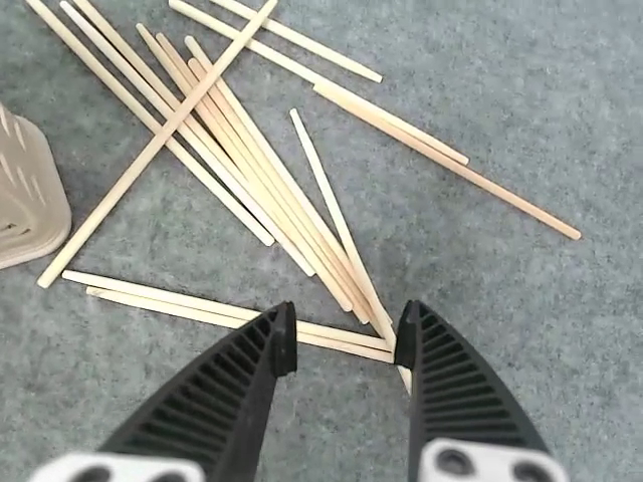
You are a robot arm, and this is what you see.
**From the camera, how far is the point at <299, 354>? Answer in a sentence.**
The depth is 0.245 metres.

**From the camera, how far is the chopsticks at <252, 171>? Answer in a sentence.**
The depth is 0.252 metres.

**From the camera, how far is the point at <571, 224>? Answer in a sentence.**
The depth is 0.304 metres.

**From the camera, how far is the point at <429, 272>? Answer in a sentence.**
The depth is 0.270 metres.

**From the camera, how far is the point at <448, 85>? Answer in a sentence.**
The depth is 0.298 metres.

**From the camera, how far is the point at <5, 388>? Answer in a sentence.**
The depth is 0.212 metres.

